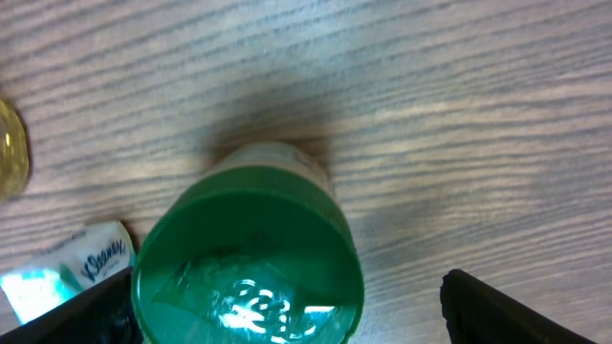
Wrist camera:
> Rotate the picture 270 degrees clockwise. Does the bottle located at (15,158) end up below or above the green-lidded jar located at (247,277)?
Below.
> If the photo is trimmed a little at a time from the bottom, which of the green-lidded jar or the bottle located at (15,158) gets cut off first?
The green-lidded jar.
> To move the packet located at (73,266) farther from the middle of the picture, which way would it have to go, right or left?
Left.
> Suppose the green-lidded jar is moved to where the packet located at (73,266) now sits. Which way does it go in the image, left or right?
Left.
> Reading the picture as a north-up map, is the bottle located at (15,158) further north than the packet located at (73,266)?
Yes.
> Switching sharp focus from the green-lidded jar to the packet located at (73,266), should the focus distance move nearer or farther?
Farther.
